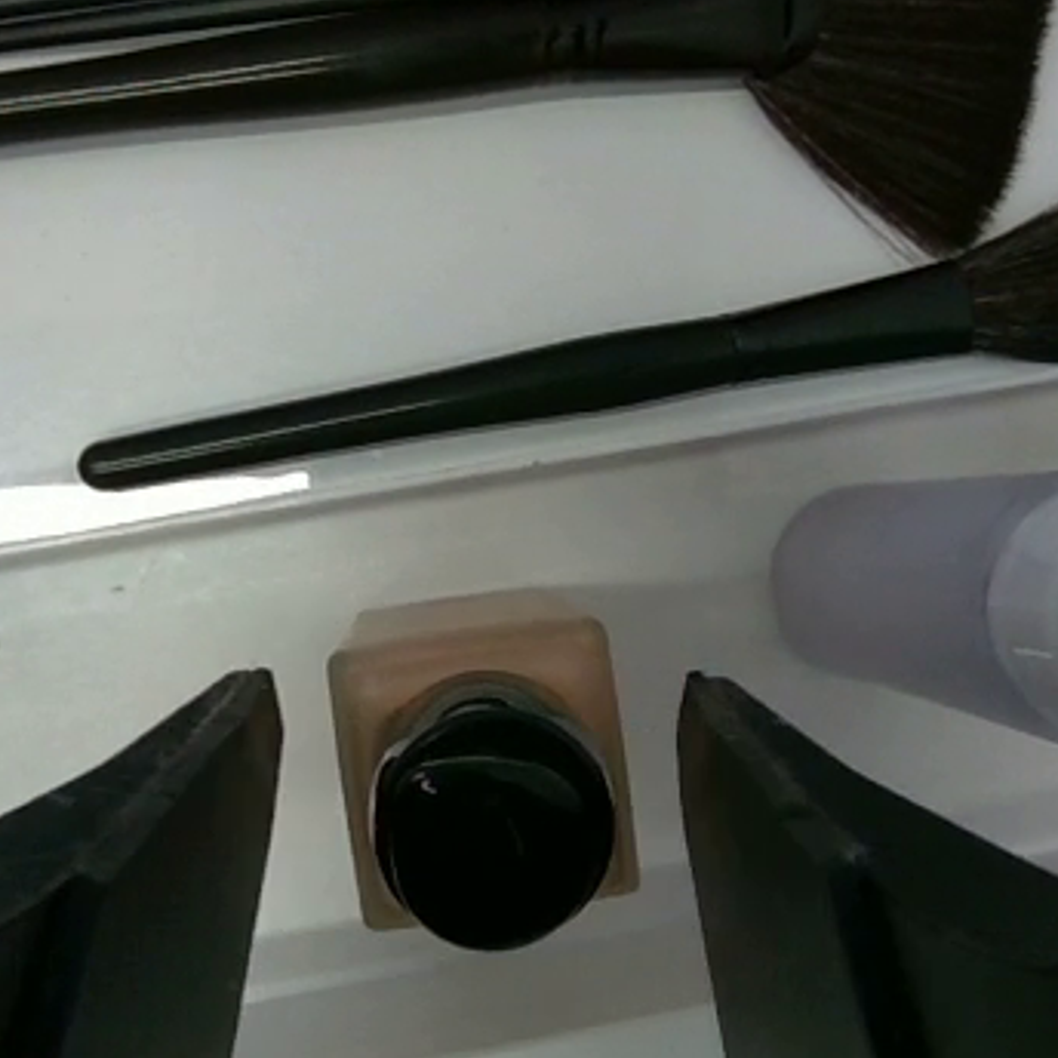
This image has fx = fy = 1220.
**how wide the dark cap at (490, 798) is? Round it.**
2 centimetres

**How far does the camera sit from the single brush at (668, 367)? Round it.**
19 centimetres

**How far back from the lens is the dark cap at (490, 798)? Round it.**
10 centimetres

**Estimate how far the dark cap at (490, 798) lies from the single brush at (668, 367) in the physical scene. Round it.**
10 centimetres

